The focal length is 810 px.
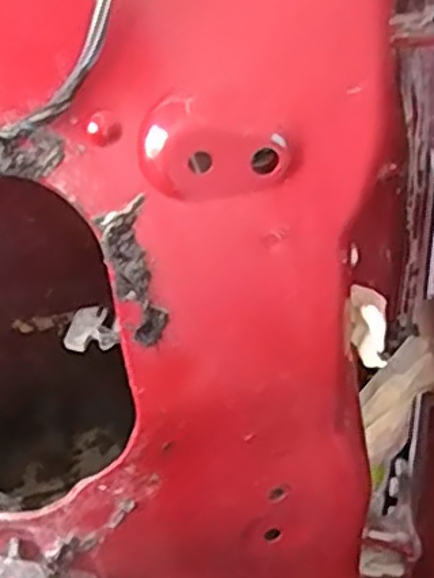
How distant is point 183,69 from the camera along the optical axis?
0.888ft

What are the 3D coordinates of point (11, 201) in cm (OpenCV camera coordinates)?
(-10.0, -4.2, 38.9)

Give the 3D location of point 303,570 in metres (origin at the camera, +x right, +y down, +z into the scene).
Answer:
(0.042, 0.138, 0.396)

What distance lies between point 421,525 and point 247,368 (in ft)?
0.911

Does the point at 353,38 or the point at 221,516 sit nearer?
the point at 353,38

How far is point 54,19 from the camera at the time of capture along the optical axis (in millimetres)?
256

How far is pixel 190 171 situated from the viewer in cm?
27.9

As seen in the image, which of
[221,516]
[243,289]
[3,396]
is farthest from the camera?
[3,396]

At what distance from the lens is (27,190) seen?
1.272 feet

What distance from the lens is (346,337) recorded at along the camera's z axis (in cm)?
32.8

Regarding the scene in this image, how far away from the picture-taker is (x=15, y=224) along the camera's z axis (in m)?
0.398

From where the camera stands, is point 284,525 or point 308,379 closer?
point 308,379

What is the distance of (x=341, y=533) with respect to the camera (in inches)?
15.29

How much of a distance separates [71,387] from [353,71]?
0.275m

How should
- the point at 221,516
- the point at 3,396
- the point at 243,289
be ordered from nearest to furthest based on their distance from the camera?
the point at 243,289, the point at 221,516, the point at 3,396

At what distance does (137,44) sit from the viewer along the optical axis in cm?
26.7

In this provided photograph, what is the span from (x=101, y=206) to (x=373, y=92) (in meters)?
0.102

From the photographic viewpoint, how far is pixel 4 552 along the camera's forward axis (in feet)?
1.174

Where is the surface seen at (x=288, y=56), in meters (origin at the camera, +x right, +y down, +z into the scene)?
(0.024, -0.078, 0.275)

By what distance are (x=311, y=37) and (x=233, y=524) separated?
0.216 m

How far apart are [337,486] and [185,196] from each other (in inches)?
6.46

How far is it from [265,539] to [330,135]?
0.654ft

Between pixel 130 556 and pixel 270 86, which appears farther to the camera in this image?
pixel 130 556
